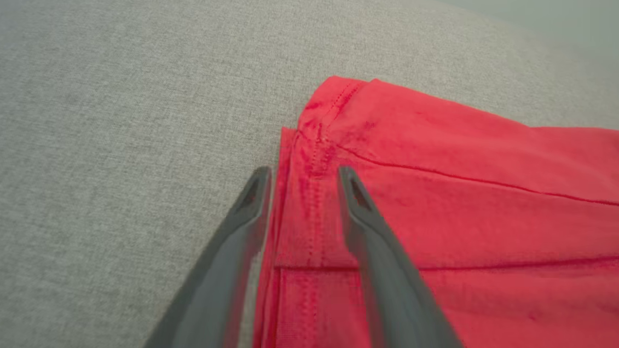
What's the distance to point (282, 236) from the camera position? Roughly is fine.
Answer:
121 mm.
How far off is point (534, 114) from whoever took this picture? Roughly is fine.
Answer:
203 mm.
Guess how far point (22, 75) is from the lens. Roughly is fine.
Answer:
136 mm.
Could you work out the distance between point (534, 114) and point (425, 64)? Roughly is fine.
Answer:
90 mm.
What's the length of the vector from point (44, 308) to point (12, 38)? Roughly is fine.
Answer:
180 mm.
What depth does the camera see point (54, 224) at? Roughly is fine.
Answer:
105 mm.
